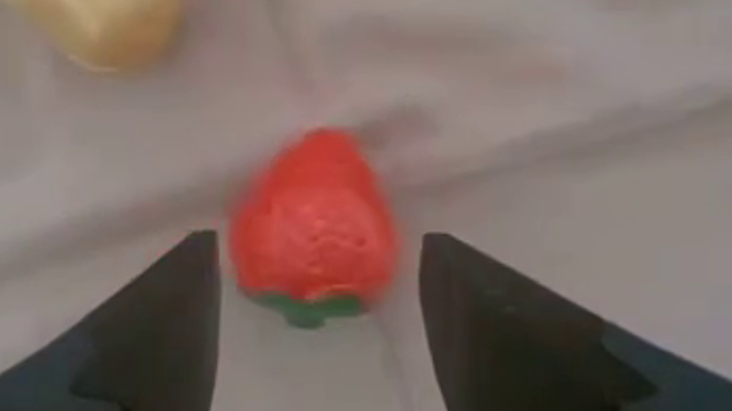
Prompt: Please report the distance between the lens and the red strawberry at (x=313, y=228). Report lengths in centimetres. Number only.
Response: 16.3

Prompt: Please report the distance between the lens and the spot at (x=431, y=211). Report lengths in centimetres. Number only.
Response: 20.3

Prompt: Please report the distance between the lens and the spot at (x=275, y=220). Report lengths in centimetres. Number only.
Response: 16.7

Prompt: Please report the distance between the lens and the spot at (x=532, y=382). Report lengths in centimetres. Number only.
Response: 7.4

